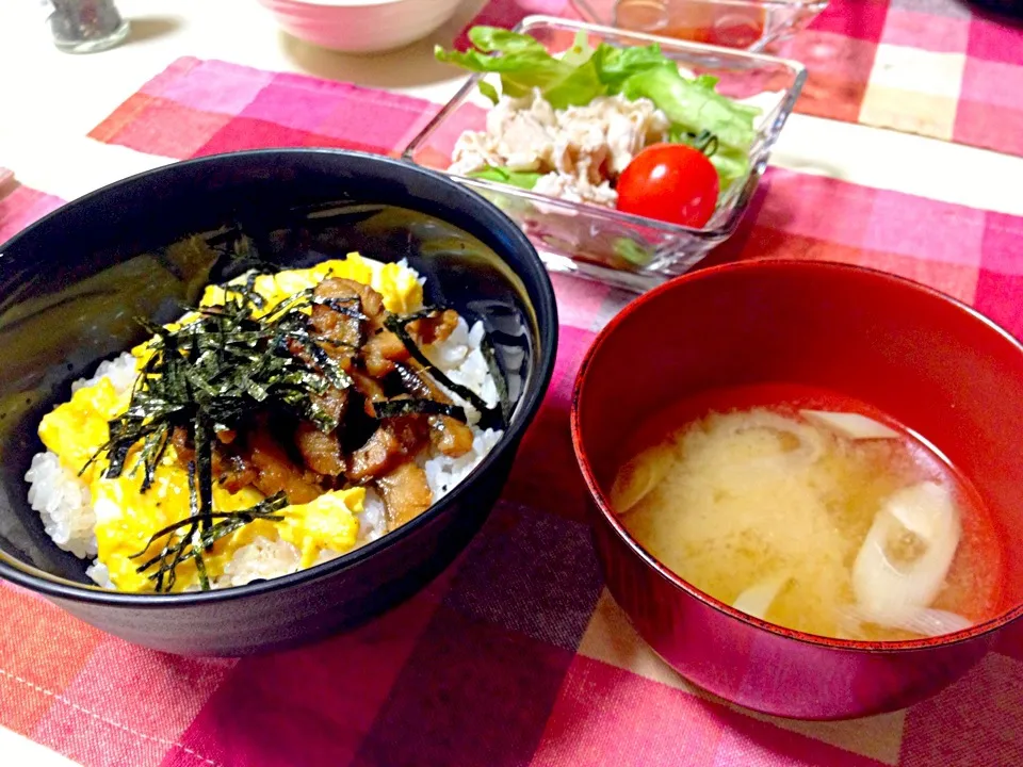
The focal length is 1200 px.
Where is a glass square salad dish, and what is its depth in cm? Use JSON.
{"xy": [605, 224], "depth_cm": 35.2}
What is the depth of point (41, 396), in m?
0.31
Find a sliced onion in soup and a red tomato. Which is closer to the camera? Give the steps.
Sliced onion in soup: pixel (906, 553), depth ≈ 27.6 cm
Red tomato: pixel (669, 185), depth ≈ 36.7 cm
Comparison: 27.6 < 36.7
Closer: sliced onion in soup
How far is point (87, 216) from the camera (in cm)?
31.3
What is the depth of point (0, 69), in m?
0.49
